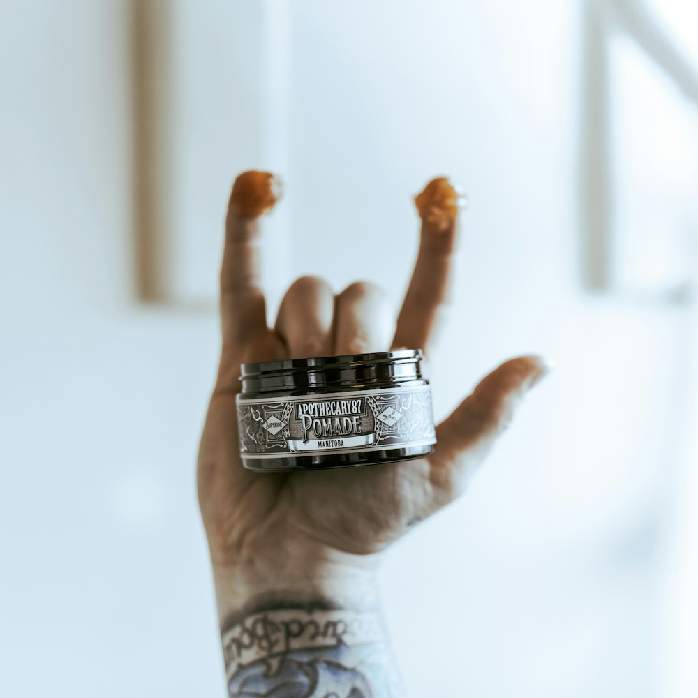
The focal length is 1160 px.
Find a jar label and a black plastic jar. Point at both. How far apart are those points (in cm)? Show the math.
Jar label: pixel (335, 421), depth: about 47.0 cm
Black plastic jar: pixel (335, 412), depth: about 47.0 cm
Gap across the image: about 0.4 cm
Depth gap = 47.0 - 47.0 = 0.0 cm
Total distance = sqrt(gap across the image^2 + depth gap^2) = sqrt(0.4^2 + 0.0^2) = 0.4 cm
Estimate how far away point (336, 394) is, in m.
0.471
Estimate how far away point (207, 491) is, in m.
0.538
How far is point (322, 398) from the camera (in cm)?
47.1
